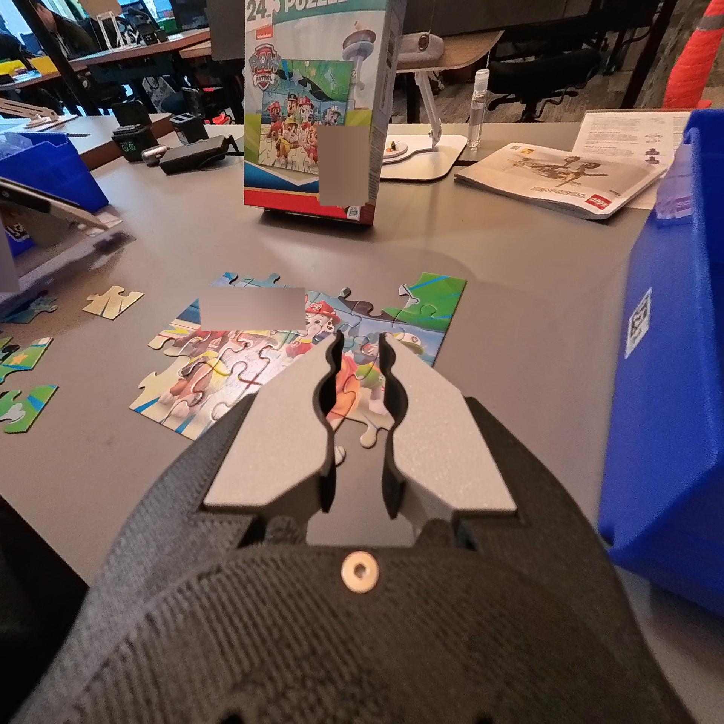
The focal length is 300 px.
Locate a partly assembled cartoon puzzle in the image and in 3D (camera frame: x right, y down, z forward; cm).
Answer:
(235, 364), at (-11.2, 0.2, 26.7)

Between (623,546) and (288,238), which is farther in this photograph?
(288,238)

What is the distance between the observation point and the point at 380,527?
0.174 metres

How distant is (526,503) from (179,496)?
7.4 cm

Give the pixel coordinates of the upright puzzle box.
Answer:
(313, 117)

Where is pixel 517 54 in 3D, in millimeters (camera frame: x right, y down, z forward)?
(831, -1648, 1626)

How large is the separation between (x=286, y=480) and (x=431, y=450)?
0.117 ft

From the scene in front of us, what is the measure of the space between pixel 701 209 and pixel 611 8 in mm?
1632

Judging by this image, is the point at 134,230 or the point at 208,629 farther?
the point at 134,230

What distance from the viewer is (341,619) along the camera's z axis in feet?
0.146

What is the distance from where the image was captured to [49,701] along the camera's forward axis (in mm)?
40

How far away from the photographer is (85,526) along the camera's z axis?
0.647 feet

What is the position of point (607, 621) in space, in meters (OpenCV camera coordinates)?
(0.039, 0.041, 0.048)

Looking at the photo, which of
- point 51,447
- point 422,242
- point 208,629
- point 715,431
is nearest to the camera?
point 208,629

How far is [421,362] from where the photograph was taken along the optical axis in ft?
0.362

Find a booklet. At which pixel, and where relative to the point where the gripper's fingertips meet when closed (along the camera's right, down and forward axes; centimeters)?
(556, 180), offset (23.4, -20.4, 21.2)

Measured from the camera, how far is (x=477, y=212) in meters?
0.363

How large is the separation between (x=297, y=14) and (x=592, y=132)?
0.426 metres

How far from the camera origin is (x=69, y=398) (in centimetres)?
26.9

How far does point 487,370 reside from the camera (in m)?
0.228
